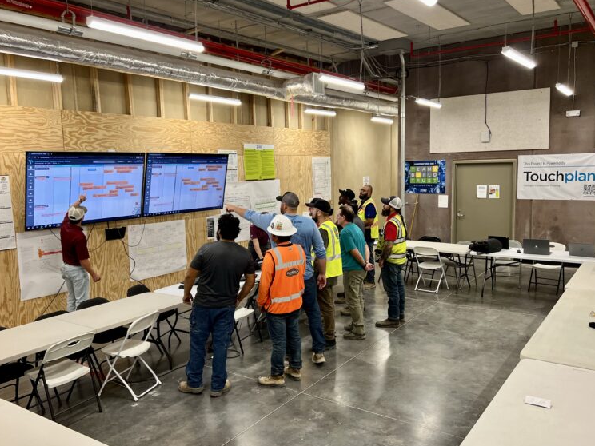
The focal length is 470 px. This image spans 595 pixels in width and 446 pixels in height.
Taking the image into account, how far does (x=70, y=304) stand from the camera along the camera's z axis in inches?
231

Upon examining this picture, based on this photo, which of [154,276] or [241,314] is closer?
[241,314]

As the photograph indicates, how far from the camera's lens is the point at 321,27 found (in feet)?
26.8

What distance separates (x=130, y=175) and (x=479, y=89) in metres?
7.41

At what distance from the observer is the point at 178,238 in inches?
305

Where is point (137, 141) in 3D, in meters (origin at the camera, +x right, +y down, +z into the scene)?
(-2.35, -1.19, 6.95)

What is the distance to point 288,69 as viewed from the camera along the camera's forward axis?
8.17 metres

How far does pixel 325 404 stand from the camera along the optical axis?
4.17 m

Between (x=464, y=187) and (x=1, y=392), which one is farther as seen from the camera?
(x=464, y=187)

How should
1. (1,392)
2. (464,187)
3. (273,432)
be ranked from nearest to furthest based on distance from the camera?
(273,432) < (1,392) < (464,187)

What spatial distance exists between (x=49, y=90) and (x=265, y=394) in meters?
4.73

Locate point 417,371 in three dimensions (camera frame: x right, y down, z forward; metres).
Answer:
(1.22, 1.51, 4.82)

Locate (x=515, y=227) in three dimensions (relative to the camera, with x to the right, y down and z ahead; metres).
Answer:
(4.56, 0.09, 9.89)

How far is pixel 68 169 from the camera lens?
5890mm

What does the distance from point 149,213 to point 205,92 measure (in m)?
2.37

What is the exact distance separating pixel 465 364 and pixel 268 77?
18.6ft

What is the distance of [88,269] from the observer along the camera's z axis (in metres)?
5.57

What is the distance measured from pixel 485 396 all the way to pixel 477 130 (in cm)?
721

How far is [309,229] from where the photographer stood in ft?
15.9

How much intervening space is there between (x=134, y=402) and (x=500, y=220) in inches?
330

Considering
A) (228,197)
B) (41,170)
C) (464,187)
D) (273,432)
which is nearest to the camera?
(273,432)

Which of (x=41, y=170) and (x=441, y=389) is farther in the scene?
(x=41, y=170)

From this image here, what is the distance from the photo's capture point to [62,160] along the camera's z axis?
5.82 meters
